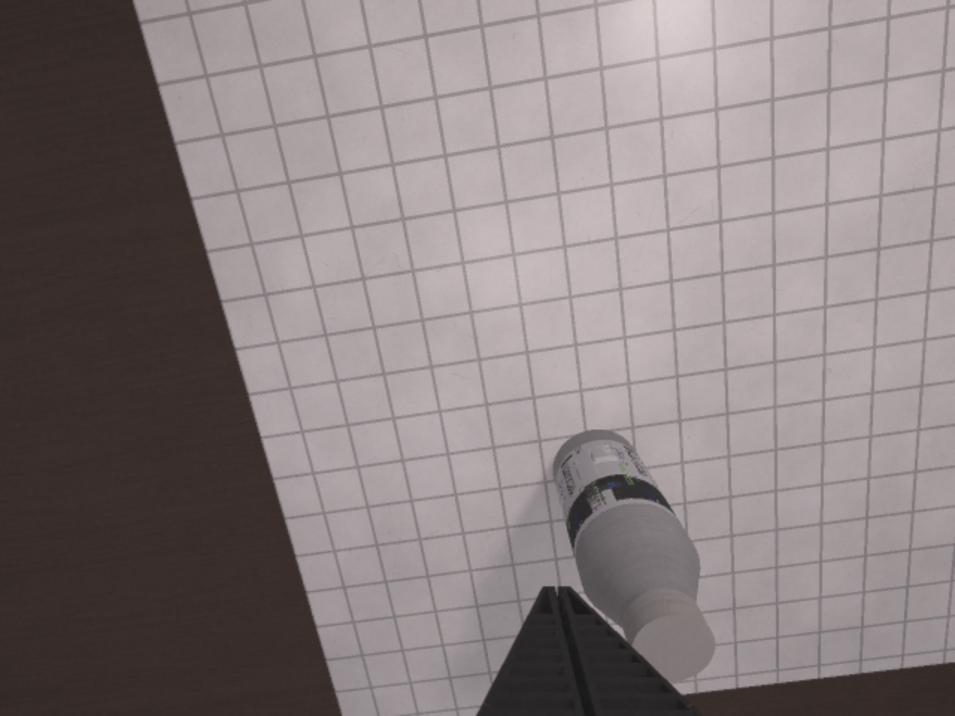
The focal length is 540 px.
> What is the up/down distance the TCP must travel in the tool frame to align with the spot at x=542, y=42? A rough figure will do.
Up: 7 inches.
> Measured only along the gripper's pointing direction, how far away from the fingertips is the spot at x=533, y=367? A rough figure will do.
Roughly 6 inches.
> What's the fingertip-to-target distance if the target is the bottle? A rough figure will do.
Roughly 3 inches.
> Would you say the spot at x=461, y=510 is less than 3 inches from the gripper's fingertips? True or false?
False.
